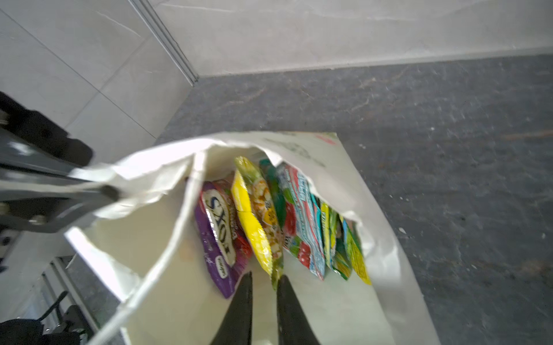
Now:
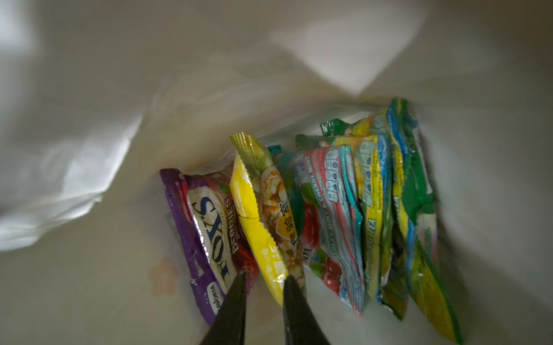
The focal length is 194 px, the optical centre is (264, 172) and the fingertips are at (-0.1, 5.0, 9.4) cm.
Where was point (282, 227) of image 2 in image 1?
[267, 217]
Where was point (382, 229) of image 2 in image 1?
[329, 217]
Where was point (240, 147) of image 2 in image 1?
[239, 166]
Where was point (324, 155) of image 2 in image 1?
[297, 168]
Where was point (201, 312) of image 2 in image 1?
[211, 275]
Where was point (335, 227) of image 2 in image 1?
[305, 219]
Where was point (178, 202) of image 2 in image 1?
[195, 199]
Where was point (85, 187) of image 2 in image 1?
[162, 186]
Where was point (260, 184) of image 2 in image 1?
[252, 189]
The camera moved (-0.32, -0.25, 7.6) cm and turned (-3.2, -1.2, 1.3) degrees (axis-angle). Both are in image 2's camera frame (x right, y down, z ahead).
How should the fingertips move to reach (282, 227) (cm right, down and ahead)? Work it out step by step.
Match in image 1: (267, 217)
Lens distortion: small
Corrected for the turn = (267, 217) rotated by (3.2, 1.2, -1.3) degrees = (272, 206)
Parallax in y = 206 - 227 = -21 px
Pixels from centre = 206 - 172 = 34 px
Depth = (focal length * move down - pixels from centre * move ahead) / parallax = (194 * (-0.25) - 34 * 7.6) / (-21) = (-48.5 - 258.4) / (-21) = -306.9 / (-21) = 14.6 cm
Right of the camera ≈ 1.4 cm
Down from the camera ≈ 3.9 cm
Offset = (right, down, depth) - fingertips = (1.4, 3.9, 14.6) - (-0.1, 5.0, 9.4) = (1.5, -1.1, 5.2) cm
Would closing now pinch that exact spot? no
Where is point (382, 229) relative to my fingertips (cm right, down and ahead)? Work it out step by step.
Match in image 1: (329, 217)
Lens distortion: small
Corrected for the turn = (329, 217) rotated by (3.2, 1.2, -1.3) degrees = (334, 204)
Parallax in x = 334 - 382 = -48 px
Pixels from centre = 334 - 264 = 70 px
Depth = (focal length * move right - pixels from centre * move ahead) / parallax = (194 * (-0.32) - 70 * 7.6) / (-48) = (-62.08 - 532) / (-48) = -594.08 / (-48) = 12.4 cm
Right of the camera ≈ 7.6 cm
Down from the camera ≈ 3.4 cm
Offset = (right, down, depth) - fingertips = (7.6, 3.4, 12.4) - (-0.1, 5.0, 9.4) = (7.7, -1.6, 3.0) cm
Would closing now pinch that exact spot? no
